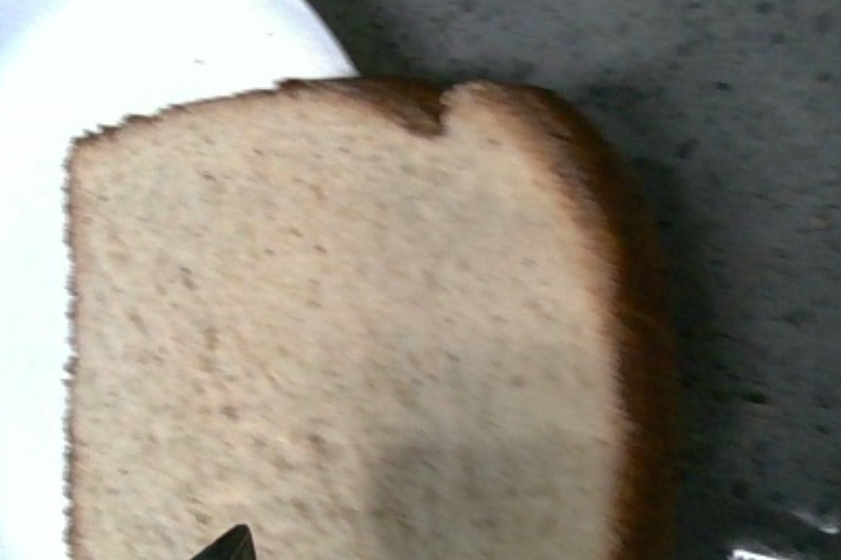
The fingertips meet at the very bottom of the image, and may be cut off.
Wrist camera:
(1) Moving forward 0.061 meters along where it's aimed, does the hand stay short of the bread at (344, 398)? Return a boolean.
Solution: false
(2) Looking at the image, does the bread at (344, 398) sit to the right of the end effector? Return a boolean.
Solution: false
